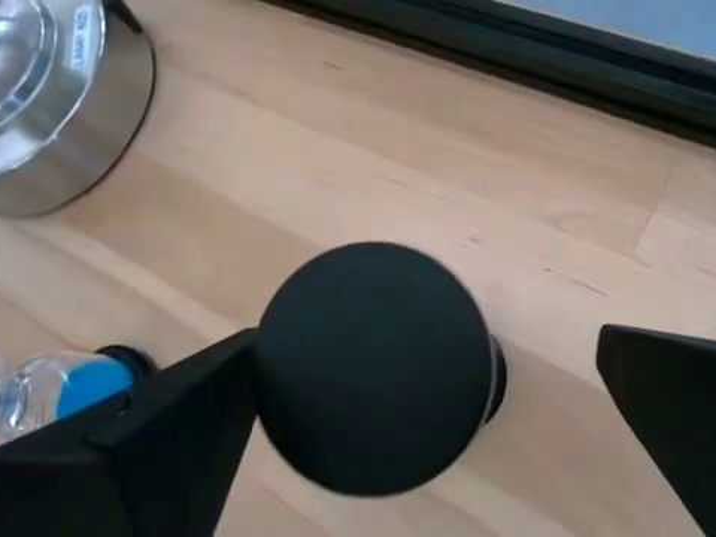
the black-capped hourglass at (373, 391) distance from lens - 0.09 meters
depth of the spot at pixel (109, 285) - 0.23 meters
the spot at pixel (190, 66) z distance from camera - 0.25 meters
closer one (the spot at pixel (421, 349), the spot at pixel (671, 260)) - the spot at pixel (421, 349)
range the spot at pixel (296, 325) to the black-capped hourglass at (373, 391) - 0.02 meters
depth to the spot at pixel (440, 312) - 0.09 meters
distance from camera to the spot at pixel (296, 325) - 0.10 meters
